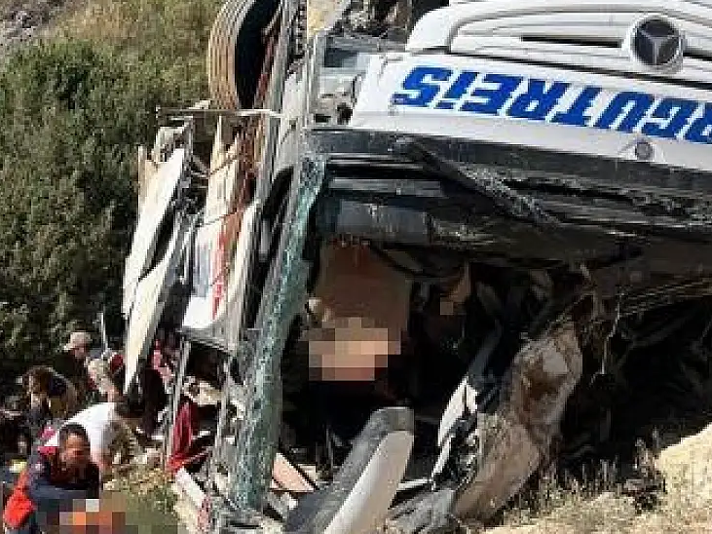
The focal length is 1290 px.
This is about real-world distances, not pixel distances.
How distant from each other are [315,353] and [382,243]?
2.35ft

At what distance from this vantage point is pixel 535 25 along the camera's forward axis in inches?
182

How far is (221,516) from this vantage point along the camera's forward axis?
461 centimetres

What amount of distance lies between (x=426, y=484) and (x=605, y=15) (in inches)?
71.2

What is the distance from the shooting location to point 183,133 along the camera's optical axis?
7610 millimetres

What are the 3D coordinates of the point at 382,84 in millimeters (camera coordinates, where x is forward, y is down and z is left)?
(4587, -646, -90)

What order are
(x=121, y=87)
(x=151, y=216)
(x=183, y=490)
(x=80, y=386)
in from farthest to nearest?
(x=121, y=87) > (x=80, y=386) > (x=151, y=216) > (x=183, y=490)

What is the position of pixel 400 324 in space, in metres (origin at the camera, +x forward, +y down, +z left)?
(5.07, 0.22, -0.17)

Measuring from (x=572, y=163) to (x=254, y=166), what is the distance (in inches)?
70.9

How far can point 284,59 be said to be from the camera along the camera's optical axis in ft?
19.1

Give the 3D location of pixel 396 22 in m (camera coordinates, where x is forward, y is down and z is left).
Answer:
(4.97, -0.93, -0.15)

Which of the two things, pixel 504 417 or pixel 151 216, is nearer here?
pixel 504 417

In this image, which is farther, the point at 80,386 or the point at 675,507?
the point at 80,386

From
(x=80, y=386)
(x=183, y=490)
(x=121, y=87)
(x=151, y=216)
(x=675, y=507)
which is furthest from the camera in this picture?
(x=121, y=87)

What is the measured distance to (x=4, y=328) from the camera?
944 centimetres

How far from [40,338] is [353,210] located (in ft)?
18.9

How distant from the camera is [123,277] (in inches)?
402

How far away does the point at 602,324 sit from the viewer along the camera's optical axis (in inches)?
195

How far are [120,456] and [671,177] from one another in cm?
327

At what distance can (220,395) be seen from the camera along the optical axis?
20.0ft

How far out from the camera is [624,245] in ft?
15.1

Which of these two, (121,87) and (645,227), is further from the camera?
(121,87)

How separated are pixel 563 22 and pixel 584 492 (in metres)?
1.69
